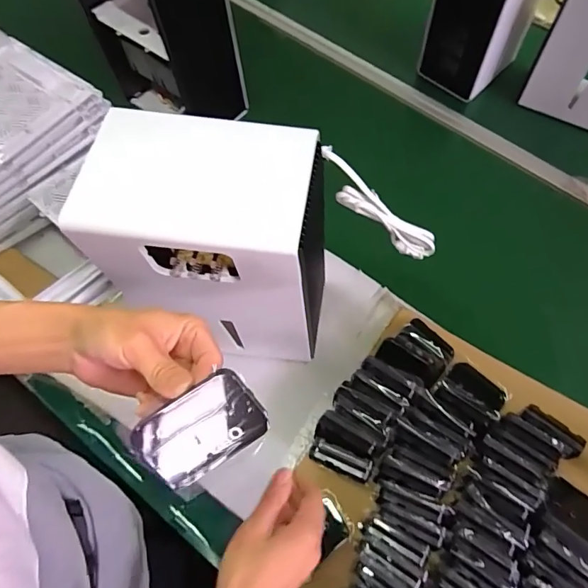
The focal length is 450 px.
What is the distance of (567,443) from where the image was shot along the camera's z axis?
541mm

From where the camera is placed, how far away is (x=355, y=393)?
0.609 metres

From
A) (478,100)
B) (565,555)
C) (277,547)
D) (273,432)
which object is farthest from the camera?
(478,100)

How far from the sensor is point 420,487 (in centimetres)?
55.5

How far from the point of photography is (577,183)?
0.816m

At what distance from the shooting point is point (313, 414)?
672mm

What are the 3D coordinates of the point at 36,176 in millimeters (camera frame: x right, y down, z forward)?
(-395, -188, 767)

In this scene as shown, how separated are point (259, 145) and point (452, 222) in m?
0.649

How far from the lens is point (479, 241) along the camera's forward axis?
36.62 inches

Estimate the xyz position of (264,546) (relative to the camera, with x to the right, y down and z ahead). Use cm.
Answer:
(-2.2, 22.3, 41.9)

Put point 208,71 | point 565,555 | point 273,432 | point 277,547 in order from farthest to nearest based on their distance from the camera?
point 208,71
point 273,432
point 565,555
point 277,547

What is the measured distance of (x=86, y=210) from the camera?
16.16 inches

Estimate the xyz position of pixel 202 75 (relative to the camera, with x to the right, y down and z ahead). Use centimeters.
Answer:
(-14.5, -36.6, 76.2)

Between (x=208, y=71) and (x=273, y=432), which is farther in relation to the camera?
(x=208, y=71)

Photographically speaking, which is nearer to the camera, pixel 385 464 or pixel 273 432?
pixel 385 464

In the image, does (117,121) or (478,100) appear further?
(478,100)

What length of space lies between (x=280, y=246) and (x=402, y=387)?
12.65 inches

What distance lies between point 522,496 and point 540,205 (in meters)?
0.579

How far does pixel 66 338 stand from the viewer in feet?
1.261

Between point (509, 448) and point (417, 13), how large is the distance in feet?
3.679

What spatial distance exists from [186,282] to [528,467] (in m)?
0.475

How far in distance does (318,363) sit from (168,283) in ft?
0.951

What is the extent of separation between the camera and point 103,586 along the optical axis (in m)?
0.421
